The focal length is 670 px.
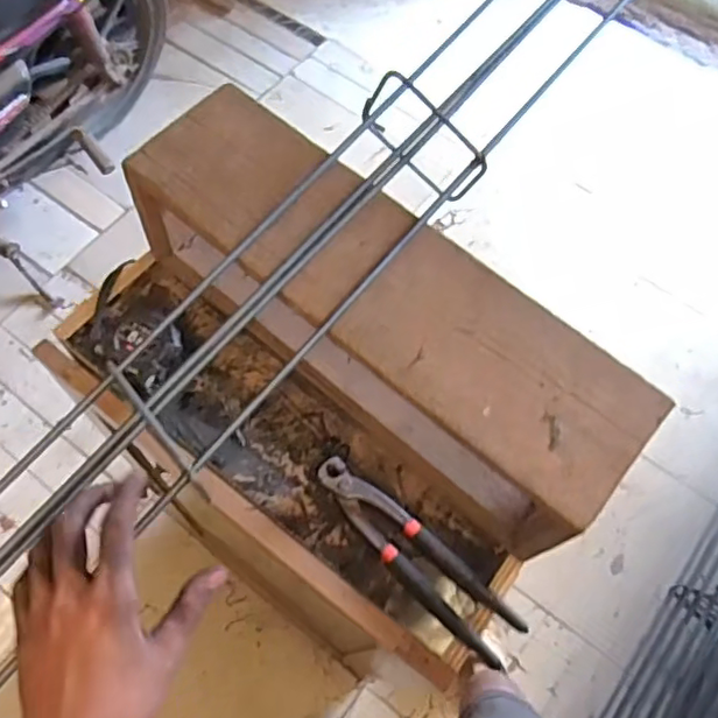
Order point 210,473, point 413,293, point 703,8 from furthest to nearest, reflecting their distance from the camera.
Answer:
point 703,8 > point 210,473 > point 413,293

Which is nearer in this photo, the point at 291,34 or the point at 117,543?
the point at 117,543

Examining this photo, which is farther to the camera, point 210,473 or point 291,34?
point 291,34

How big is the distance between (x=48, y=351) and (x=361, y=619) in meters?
0.40

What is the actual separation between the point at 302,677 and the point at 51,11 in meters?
1.46

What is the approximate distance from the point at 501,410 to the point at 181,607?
26.0cm

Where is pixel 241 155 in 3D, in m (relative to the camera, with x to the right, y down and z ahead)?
(-0.103, -0.179, 0.589)

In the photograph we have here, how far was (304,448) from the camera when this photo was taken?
635 millimetres

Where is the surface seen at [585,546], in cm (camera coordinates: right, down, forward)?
(51.8, 42.7, 152.5)

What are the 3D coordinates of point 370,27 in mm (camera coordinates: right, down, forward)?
(37, -1121, 2258)

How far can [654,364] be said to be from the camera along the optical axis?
1743mm

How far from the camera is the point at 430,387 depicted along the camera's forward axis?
0.51m

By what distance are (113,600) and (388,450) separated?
0.33 meters

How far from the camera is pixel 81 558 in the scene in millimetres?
371

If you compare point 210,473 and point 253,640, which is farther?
point 253,640

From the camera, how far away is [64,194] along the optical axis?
212.0 centimetres

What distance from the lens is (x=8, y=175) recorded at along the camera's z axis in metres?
1.61

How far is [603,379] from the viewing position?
0.52 metres

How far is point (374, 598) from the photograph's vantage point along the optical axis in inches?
23.08

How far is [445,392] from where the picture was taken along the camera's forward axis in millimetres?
507

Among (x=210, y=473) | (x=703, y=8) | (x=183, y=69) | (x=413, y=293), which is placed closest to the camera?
(x=413, y=293)

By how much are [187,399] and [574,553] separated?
3.826 feet

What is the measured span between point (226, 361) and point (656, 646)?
1.24 metres
